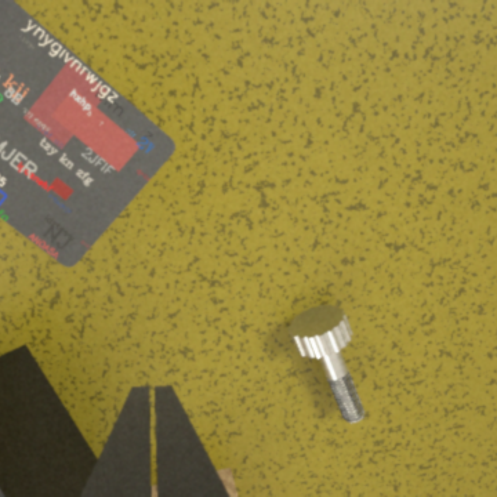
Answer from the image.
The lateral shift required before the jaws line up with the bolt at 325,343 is 6 centimetres to the right.
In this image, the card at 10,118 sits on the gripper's left.
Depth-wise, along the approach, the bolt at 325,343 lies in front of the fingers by 7 centimetres.
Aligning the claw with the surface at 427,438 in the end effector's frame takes 10 centimetres to the right and 8 centimetres down.
